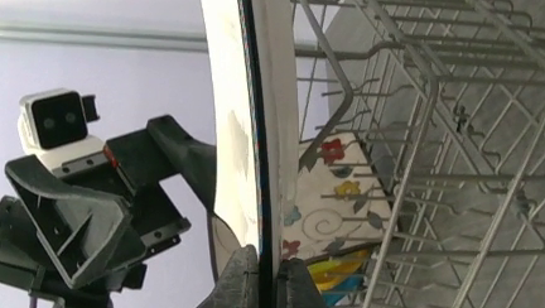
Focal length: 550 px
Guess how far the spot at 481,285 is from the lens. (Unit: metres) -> Approximately 0.508 m.
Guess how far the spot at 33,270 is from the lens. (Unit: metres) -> Approximately 0.453 m.
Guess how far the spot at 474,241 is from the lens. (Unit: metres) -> Approximately 0.518 m.
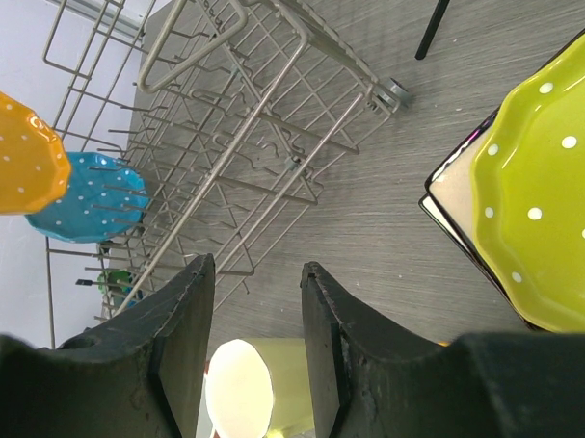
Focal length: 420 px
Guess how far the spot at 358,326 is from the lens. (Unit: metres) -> Approximately 0.085 m.
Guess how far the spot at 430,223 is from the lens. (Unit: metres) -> Approximately 0.360 m.
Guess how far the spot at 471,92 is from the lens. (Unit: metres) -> Approximately 0.353 m.
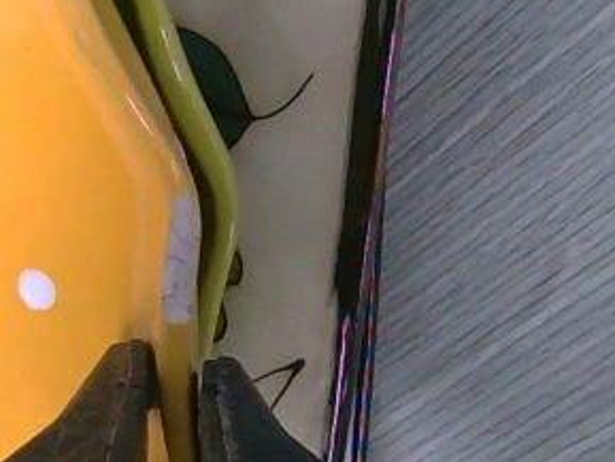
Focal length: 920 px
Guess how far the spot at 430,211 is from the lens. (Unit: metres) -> Approximately 0.196 m.
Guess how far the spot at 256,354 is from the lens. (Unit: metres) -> Approximately 0.178 m.
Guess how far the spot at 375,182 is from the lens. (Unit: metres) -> Approximately 0.160 m.
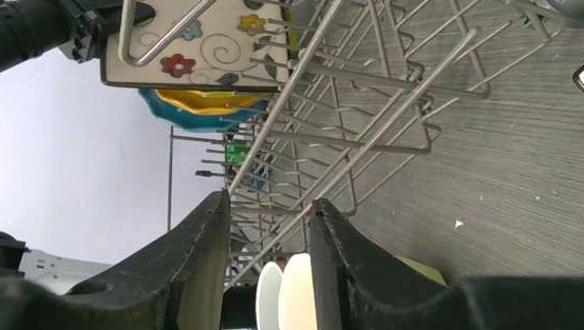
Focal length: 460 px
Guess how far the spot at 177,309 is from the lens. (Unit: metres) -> Approximately 0.070 m.
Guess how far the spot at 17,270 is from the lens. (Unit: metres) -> Approximately 0.543 m.
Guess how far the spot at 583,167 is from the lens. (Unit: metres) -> Approximately 0.260 m.
